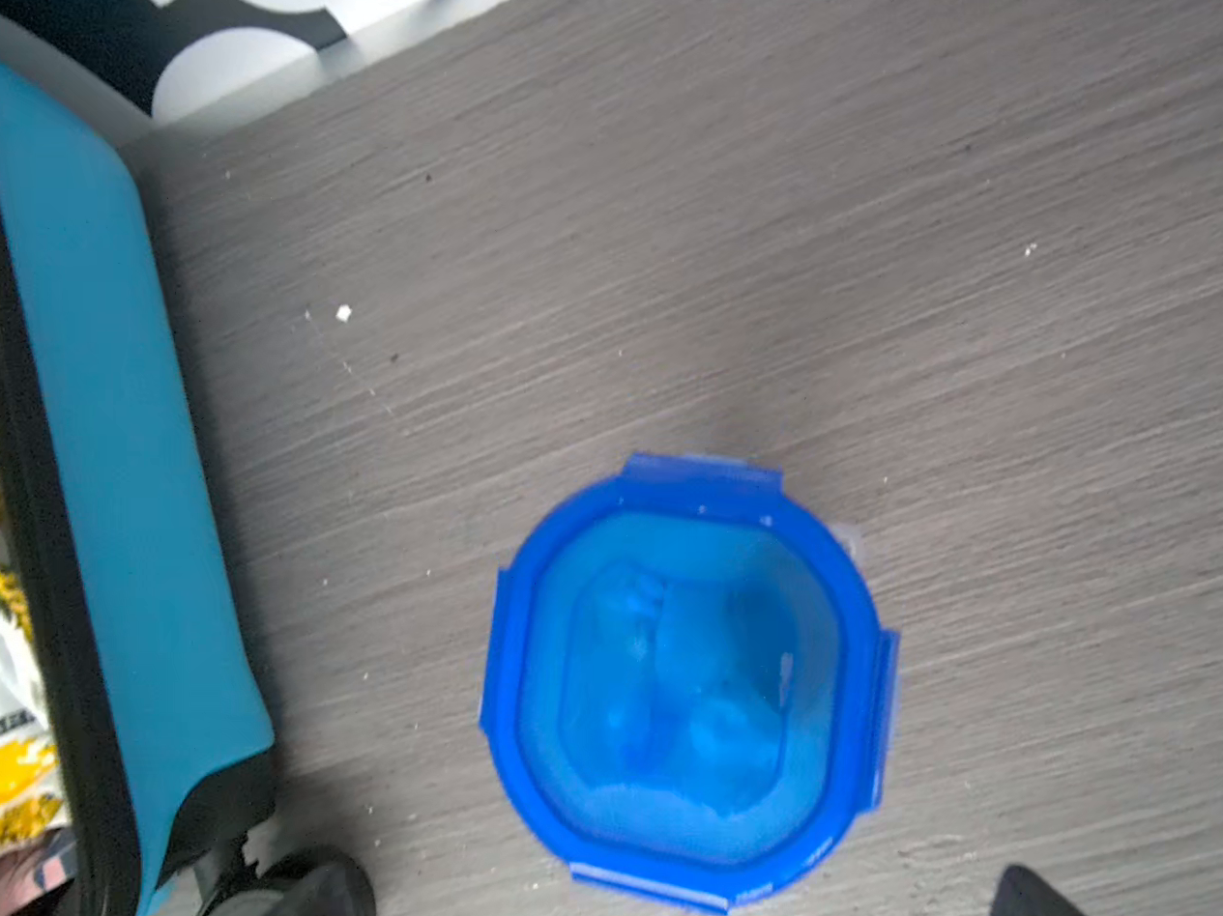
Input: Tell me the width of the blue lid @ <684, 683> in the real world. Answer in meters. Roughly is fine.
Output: Roughly 0.08m.
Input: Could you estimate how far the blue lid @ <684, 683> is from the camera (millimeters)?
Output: 135mm.
